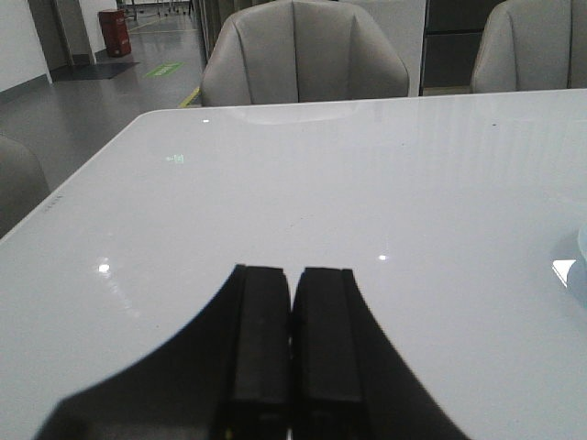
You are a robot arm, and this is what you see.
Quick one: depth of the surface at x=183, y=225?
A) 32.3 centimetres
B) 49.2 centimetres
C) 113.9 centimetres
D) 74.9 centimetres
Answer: B
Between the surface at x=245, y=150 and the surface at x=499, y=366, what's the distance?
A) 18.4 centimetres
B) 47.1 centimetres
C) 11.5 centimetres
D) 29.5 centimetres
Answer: B
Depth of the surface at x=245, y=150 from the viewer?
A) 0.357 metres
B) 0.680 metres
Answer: B
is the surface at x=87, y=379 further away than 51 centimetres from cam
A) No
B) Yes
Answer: A
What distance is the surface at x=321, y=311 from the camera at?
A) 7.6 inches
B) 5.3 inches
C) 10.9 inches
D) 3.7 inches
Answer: D
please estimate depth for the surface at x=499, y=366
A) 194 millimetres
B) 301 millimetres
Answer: B
